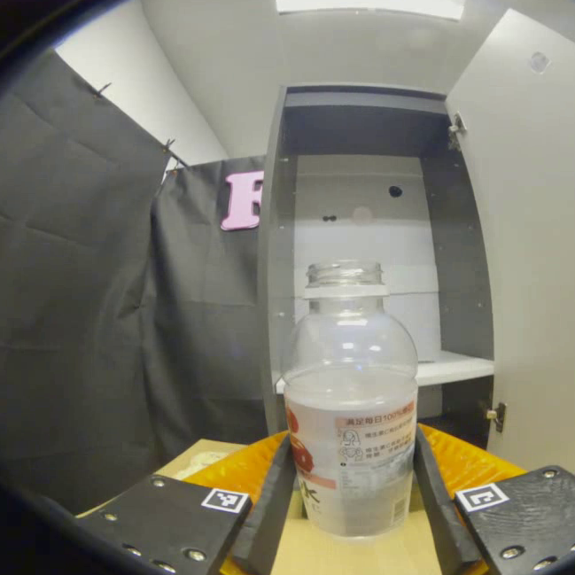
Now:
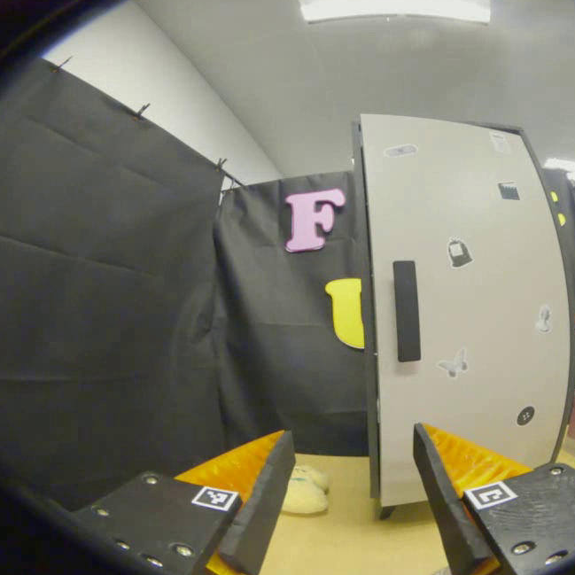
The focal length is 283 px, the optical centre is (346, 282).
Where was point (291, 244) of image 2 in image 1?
[226, 223]
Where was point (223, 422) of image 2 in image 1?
[148, 403]
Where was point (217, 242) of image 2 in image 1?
[154, 219]
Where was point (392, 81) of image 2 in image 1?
[351, 73]
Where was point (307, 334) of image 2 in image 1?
[236, 314]
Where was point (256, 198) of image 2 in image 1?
[198, 177]
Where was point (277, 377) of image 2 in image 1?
[204, 360]
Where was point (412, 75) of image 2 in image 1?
[373, 68]
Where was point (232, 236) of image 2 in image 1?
[169, 213]
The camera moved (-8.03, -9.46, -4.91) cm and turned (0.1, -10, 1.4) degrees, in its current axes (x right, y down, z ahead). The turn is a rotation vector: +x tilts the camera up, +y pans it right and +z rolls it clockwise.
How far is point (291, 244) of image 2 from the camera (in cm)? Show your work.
Same point in image 1: (226, 223)
Lens distortion: too large to triangulate
Estimated depth: about 133.3 cm
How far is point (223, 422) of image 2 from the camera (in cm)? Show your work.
Same point in image 1: (148, 403)
Lens distortion: too large to triangulate
Estimated depth: about 105.1 cm
